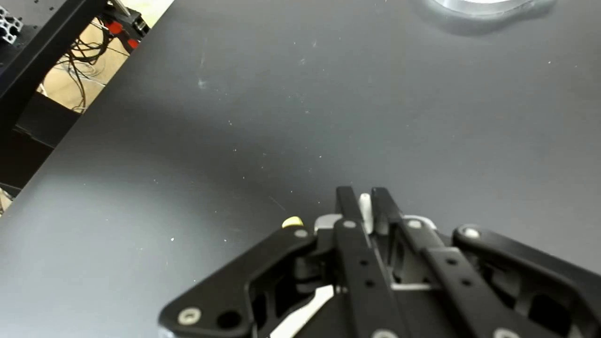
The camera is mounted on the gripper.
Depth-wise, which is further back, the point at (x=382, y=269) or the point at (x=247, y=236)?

point at (x=247, y=236)

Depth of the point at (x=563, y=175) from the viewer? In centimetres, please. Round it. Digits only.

33

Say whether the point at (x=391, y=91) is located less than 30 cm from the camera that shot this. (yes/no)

no

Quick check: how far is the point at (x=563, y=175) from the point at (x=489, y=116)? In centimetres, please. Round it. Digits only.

9

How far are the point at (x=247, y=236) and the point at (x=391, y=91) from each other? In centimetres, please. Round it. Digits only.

22

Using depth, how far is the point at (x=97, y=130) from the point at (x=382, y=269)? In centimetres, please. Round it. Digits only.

44

